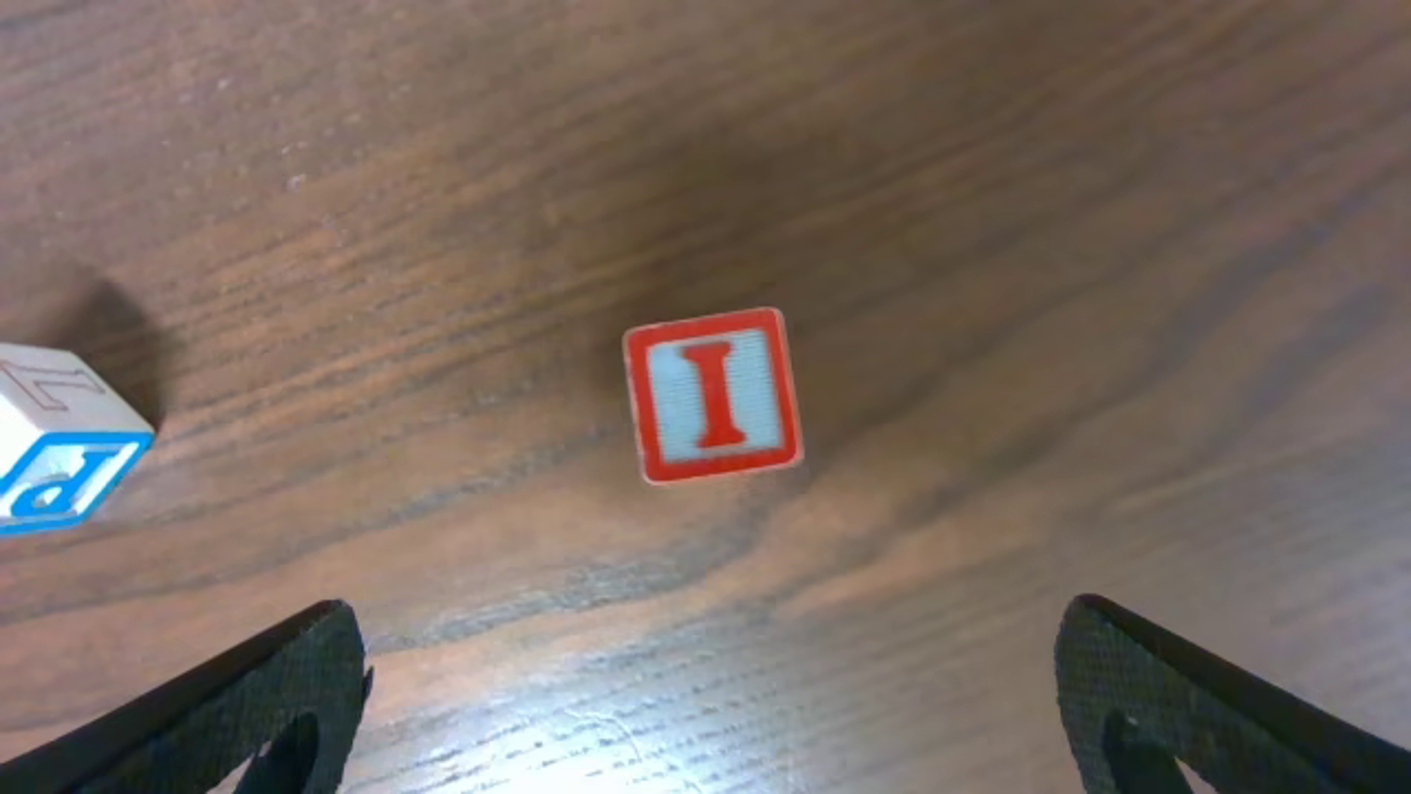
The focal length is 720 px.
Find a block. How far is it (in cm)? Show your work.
Location: (708, 362)
Opposite edges: (634, 408), (793, 384)
Size in pixels = √((793 - 634)² + (408 - 384)²) = 161 px
True size ≈ 2.9 cm
Distance = focal length × true size / size in pixels = 720 × 2.9 / 161 = 13.0 cm
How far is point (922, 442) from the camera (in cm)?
15.9
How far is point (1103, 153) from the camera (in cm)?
16.0
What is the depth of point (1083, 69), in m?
0.16
